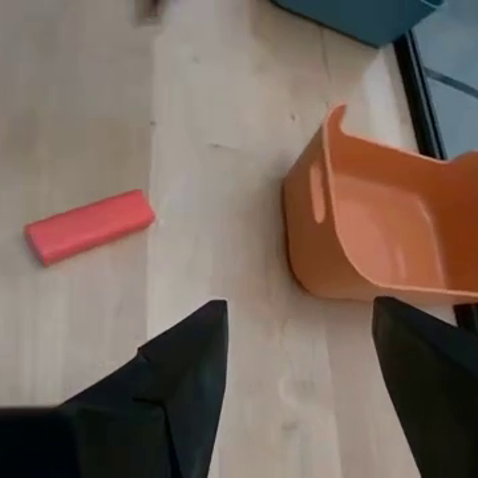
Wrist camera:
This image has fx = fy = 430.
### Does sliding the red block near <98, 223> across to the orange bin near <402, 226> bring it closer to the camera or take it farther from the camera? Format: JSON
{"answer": "farther"}

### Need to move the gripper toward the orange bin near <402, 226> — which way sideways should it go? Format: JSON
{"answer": "right"}

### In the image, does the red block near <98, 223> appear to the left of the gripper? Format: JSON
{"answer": true}

